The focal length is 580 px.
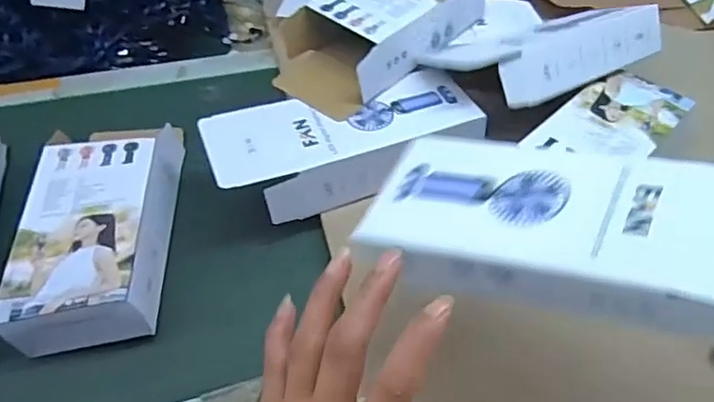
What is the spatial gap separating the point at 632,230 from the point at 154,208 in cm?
39.6

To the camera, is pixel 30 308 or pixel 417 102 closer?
pixel 30 308

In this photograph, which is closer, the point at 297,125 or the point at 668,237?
the point at 668,237

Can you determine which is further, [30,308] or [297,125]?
[297,125]

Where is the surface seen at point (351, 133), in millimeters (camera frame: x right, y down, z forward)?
(-4, -63, 543)

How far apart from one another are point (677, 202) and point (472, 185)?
12.1cm

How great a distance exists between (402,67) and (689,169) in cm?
33.2

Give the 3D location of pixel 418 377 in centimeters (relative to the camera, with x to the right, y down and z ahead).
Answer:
(2.7, 7.5, 24.7)

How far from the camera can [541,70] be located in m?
0.55

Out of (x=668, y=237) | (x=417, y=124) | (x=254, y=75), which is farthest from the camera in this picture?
(x=254, y=75)

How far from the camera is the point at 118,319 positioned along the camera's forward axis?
0.46 meters

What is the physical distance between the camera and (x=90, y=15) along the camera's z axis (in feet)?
2.48

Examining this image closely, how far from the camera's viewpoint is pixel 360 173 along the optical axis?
53.5cm

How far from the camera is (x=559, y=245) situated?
0.31m

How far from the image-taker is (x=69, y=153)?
0.56 m

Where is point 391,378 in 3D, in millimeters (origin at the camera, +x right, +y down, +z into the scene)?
(15, 75, 244)

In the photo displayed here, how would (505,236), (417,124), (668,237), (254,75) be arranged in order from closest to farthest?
1. (668,237)
2. (505,236)
3. (417,124)
4. (254,75)

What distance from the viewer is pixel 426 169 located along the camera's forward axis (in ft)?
1.30

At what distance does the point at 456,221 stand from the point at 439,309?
0.10 metres

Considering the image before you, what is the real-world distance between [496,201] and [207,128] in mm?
305

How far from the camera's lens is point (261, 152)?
0.53 meters

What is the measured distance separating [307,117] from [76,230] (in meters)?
0.22

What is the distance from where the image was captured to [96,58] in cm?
75.7
